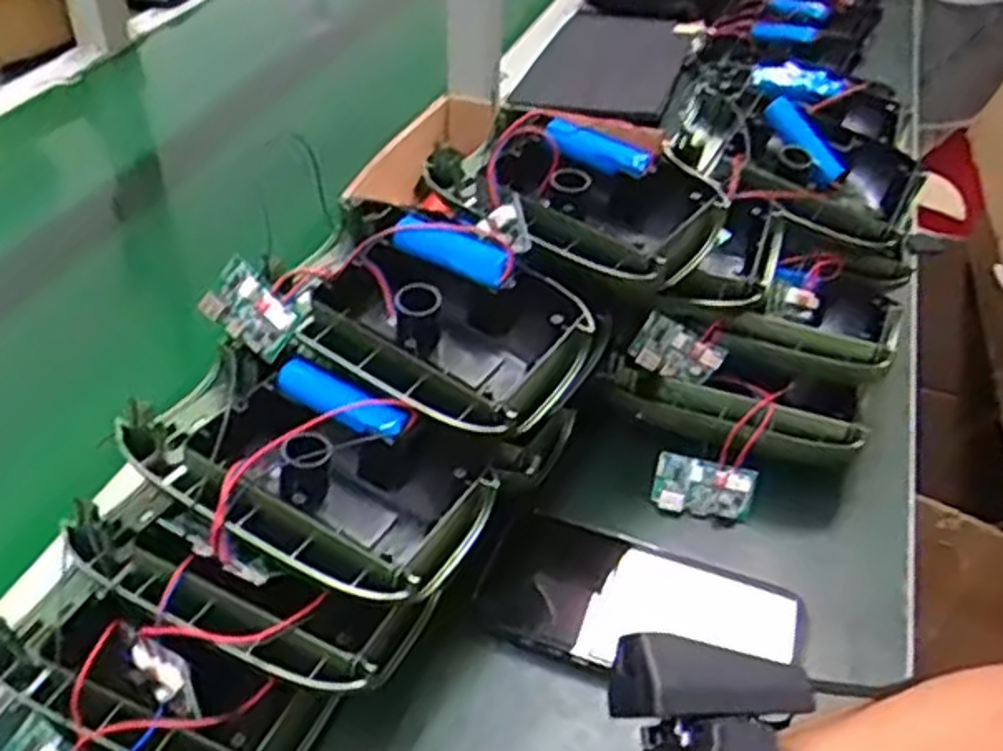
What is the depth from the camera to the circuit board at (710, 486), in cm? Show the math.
Opposite edges: (652, 479), (752, 500)
Actual size parallel to the image plane ≈ 5.9 cm
Apparent size = √((752 - 652)² + (500 - 479)²) = 102 px
Focal length ≈ 930 px
Distance from the camera = focal length × actual size / apparent size = 930 × 5.9 / 102 = 53.8 cm
